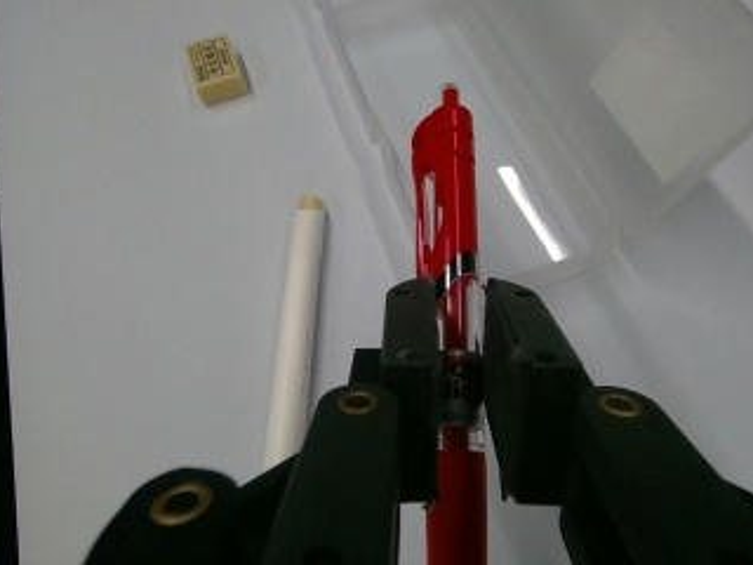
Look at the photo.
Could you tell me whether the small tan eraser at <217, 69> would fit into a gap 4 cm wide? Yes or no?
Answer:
yes
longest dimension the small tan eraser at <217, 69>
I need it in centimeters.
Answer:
close to 3 cm
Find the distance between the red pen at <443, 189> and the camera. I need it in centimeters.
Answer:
The red pen at <443, 189> sits about 10 cm away.
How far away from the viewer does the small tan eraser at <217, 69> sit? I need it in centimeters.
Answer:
Roughly 25 cm from the viewpoint.
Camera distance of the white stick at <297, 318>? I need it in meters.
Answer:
0.19 m.
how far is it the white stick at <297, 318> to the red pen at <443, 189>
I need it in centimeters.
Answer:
Roughly 10 cm.
